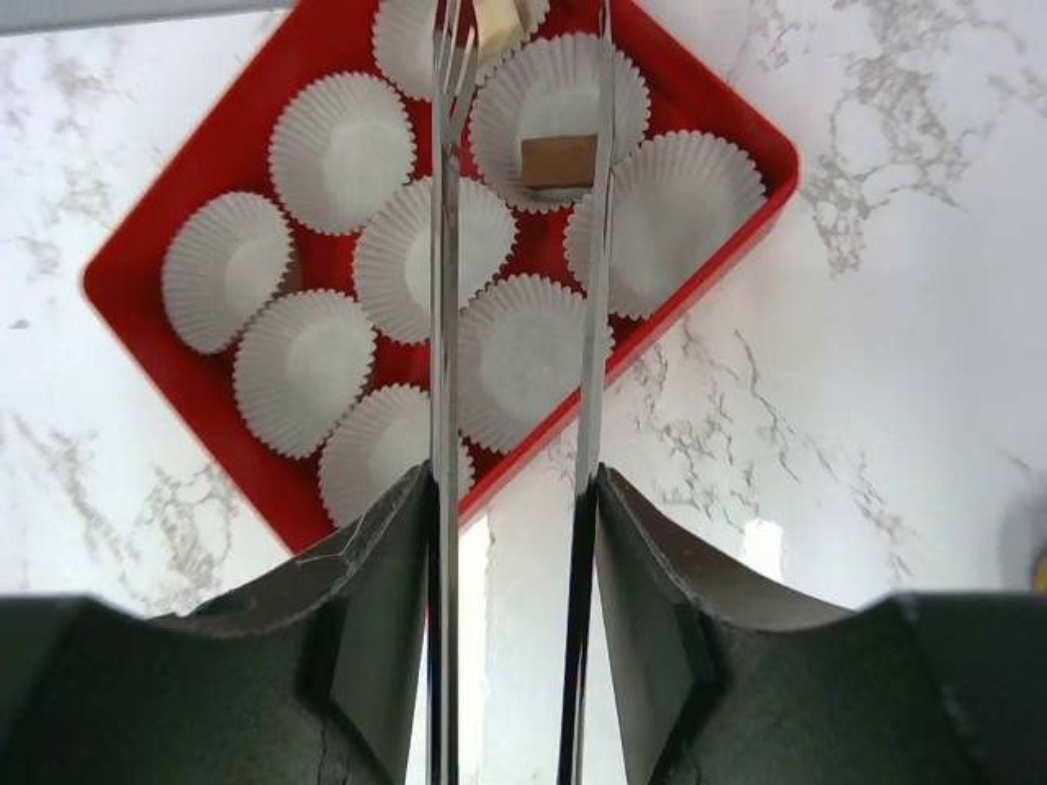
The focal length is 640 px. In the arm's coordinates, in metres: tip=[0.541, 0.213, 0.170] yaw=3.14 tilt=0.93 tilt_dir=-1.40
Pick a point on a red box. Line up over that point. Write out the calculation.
Red box: pixel (321, 40)
Spot straight below the gripper: (591, 453)
Error right in the picture ≈ -0.110 m
Error up in the picture ≈ 0.186 m
Picture right, in the arm's axes = (cos(yaw), sin(yaw)) = (cos(3.14), sin(3.14)) = (-1.000, 0.002)
Picture up, in the arm's axes = (-sin(yaw), cos(yaw)) = (-0.002, -1.000)
Move = error right * picture right + error up * picture up = -0.110 * (-1.000, 0.002) + 0.186 * (-0.002, -1.000) = (0.110, -0.186) m
Goal = tip + move = (0.541, 0.213) + (0.110, -0.186) = (0.651, 0.027) m
Distance to move = sqrt(0.110^2 + (-0.186)^2) = 0.216 m
Lined up to begin with (within 0.02 m)? 0.216 >= 0.02, so no
